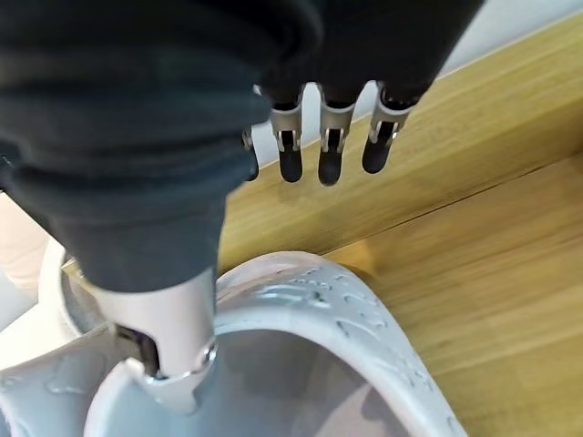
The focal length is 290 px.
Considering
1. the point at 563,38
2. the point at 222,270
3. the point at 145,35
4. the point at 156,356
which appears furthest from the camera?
the point at 222,270

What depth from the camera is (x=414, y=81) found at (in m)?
0.066

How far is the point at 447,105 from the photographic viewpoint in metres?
0.126

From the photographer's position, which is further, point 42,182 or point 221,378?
point 221,378

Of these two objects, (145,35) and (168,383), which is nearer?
(145,35)

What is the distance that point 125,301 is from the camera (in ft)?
0.218

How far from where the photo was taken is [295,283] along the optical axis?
0.109m

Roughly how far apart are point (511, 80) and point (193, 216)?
0.467ft

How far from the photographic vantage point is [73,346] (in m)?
0.088

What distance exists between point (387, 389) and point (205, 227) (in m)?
0.070

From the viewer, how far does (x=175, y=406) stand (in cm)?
8.7

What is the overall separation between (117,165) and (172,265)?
2.4cm

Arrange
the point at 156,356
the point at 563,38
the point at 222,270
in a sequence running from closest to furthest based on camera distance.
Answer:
the point at 156,356 → the point at 563,38 → the point at 222,270

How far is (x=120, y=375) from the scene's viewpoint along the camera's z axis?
77 millimetres

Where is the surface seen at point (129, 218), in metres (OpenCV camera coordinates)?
(-0.029, -0.003, 0.055)

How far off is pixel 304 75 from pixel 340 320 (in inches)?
2.82

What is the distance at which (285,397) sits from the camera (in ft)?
0.405

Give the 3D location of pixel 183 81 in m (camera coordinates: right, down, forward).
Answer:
(-0.013, -0.021, 0.039)

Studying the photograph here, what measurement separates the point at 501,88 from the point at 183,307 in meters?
0.151

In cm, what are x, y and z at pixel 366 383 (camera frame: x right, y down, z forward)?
(3.6, 6.1, 11.7)

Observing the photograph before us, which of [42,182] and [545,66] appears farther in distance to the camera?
[545,66]

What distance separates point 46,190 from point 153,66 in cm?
3.2

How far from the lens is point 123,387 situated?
0.251 ft
